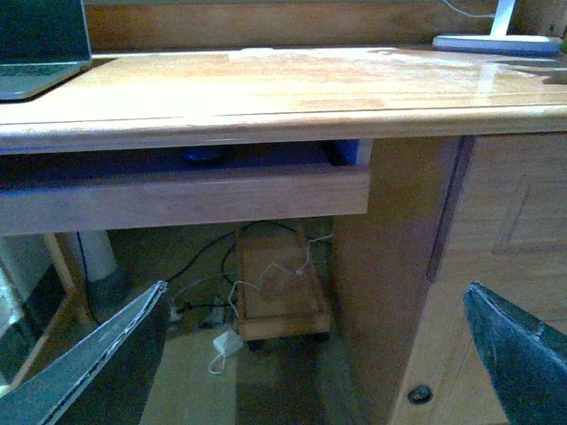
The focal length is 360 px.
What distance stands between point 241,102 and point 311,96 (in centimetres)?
7.6

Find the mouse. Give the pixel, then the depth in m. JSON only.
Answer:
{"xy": [202, 156], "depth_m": 0.353}

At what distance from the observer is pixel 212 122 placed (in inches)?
12.70

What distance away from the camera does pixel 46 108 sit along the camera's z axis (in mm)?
354

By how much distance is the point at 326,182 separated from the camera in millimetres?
355

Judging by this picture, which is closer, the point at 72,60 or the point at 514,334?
the point at 514,334

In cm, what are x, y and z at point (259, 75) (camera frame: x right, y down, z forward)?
(-3.2, -18.8, 49.5)

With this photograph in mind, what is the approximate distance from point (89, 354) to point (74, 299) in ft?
4.458

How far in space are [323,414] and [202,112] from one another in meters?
0.843

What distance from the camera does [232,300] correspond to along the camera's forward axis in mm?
1275

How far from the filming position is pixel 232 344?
110.5cm

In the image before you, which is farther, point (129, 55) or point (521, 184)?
point (129, 55)

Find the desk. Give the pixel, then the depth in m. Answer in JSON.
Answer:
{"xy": [268, 94], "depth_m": 0.393}

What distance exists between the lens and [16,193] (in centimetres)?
33.1

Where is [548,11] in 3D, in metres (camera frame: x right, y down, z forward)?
(0.514, -0.391, 0.694)

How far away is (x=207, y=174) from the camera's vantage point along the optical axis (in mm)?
351

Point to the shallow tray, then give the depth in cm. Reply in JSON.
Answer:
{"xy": [177, 197], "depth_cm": 34.8}

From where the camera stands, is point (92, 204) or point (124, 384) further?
point (92, 204)

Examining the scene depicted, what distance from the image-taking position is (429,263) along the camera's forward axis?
46.5cm

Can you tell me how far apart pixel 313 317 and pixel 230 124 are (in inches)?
33.46
